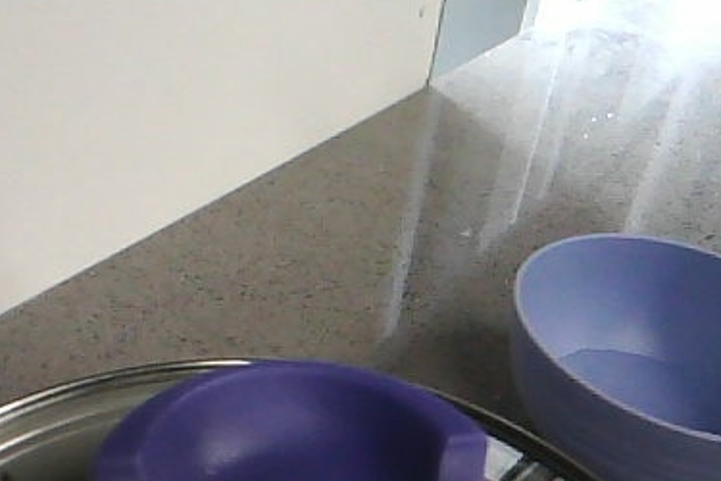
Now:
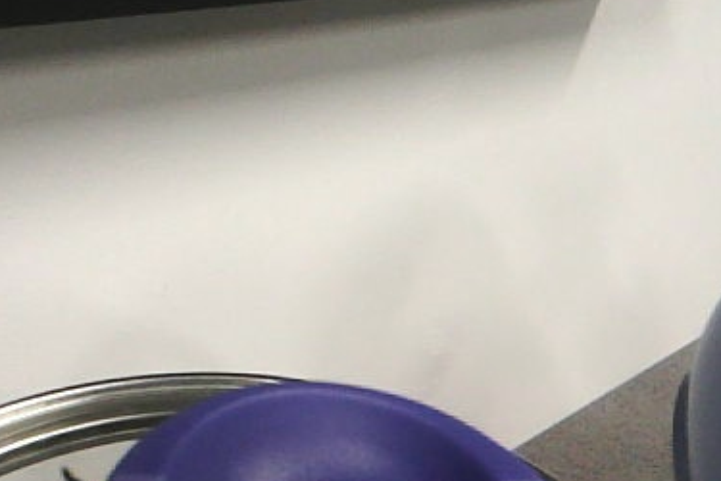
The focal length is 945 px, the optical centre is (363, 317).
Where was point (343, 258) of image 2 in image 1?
out of view
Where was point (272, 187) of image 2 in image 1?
out of view
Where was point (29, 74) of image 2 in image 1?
out of view
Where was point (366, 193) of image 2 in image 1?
out of view
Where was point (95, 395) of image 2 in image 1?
moved
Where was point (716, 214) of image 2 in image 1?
out of view
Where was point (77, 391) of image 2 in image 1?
moved
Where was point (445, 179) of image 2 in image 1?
out of view
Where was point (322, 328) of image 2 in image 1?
out of view
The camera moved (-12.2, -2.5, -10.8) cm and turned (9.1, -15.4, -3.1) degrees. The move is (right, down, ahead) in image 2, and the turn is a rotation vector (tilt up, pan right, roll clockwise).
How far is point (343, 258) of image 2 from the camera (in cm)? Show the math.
Same point in image 1: out of view, so can't triangulate
Depth by eye ≈ 40.9 cm
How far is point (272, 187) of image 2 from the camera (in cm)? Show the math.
Same point in image 1: out of view, so can't triangulate
Depth by eye ≈ 36.5 cm
